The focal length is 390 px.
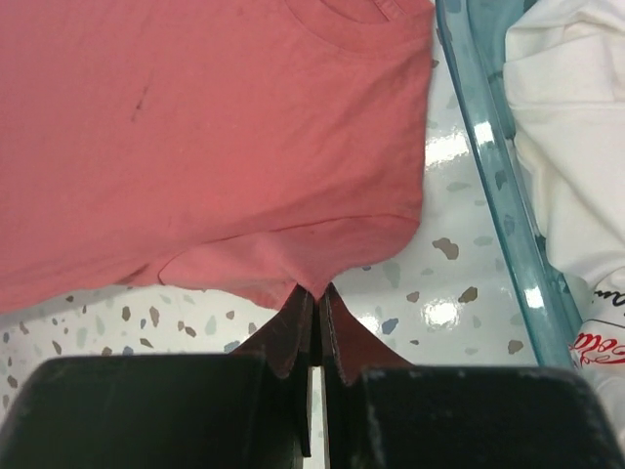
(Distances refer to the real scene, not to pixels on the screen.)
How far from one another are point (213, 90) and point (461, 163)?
0.214 meters

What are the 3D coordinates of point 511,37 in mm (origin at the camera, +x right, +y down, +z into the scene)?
(118, -125, 234)

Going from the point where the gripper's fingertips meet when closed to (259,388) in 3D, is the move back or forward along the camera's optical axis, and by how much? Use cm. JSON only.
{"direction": "back", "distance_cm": 11.3}

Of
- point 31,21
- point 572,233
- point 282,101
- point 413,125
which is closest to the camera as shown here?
point 572,233

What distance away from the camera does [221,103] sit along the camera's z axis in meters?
0.327

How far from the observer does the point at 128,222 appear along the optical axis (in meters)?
0.374

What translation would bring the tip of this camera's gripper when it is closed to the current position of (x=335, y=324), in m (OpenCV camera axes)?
(0.005, 0.003, -0.054)

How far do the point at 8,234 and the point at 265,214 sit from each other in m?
0.355

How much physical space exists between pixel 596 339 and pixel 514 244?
0.074 m

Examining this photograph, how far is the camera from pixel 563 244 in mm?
214

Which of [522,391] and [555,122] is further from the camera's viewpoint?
[555,122]

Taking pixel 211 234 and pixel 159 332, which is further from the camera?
pixel 159 332

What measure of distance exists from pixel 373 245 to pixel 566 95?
144 millimetres

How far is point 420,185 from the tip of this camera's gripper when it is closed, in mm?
151

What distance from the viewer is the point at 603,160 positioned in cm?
20.3

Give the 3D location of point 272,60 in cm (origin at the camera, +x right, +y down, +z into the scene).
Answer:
(-3.8, -14.4, 30.5)

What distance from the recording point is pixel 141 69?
35.9cm

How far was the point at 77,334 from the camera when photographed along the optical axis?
0.430 meters

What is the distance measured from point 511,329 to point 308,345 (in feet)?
0.724

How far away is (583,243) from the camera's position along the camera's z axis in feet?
0.689

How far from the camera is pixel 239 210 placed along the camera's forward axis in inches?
12.66

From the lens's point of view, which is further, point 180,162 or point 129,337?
point 129,337

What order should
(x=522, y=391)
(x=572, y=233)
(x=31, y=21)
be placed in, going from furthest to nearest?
(x=31, y=21) → (x=572, y=233) → (x=522, y=391)

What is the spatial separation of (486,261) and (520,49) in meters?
0.134

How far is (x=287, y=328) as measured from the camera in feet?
0.305

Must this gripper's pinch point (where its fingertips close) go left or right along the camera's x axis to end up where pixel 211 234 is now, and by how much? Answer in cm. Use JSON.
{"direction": "left", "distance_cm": 9.3}

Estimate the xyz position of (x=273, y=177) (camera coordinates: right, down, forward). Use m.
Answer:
(-0.037, -0.051, 0.308)
